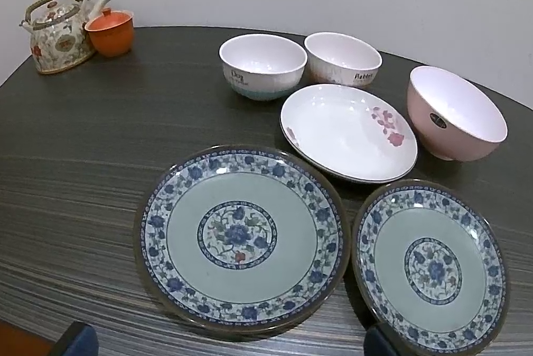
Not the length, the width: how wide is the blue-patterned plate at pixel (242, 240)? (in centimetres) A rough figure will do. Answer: approx. 19 centimetres
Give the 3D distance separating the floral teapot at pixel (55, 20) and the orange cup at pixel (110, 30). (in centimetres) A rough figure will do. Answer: approx. 11 centimetres
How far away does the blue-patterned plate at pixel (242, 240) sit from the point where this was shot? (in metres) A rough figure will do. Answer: approx. 0.30 metres
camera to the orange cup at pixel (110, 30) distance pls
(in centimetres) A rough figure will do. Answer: approx. 44 centimetres
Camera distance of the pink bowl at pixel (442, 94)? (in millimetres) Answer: approx. 362 millimetres
